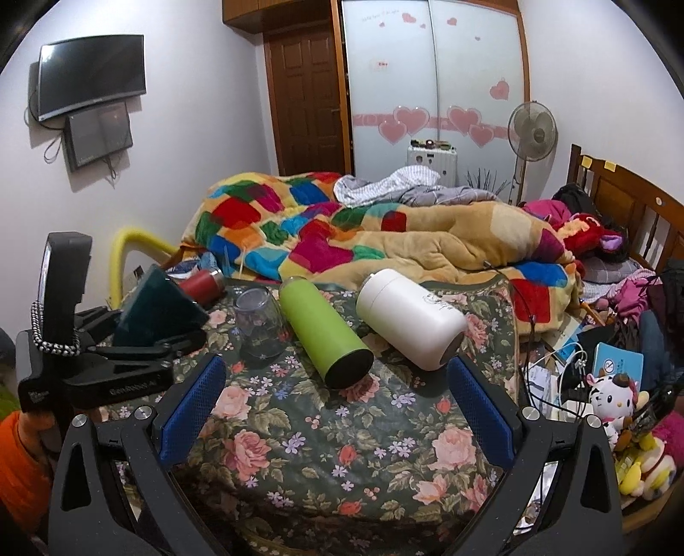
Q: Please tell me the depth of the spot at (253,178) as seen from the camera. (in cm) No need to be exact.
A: 104 cm
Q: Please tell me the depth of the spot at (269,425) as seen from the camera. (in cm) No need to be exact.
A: 27 cm
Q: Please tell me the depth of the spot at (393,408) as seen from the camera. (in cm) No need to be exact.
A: 28 cm
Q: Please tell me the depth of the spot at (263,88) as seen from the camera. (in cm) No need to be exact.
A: 226 cm
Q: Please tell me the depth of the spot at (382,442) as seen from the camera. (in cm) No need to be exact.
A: 25 cm
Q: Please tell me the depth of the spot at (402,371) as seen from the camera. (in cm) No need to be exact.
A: 32 cm
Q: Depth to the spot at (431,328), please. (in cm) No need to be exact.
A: 27 cm
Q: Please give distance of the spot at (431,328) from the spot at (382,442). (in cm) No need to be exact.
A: 14 cm
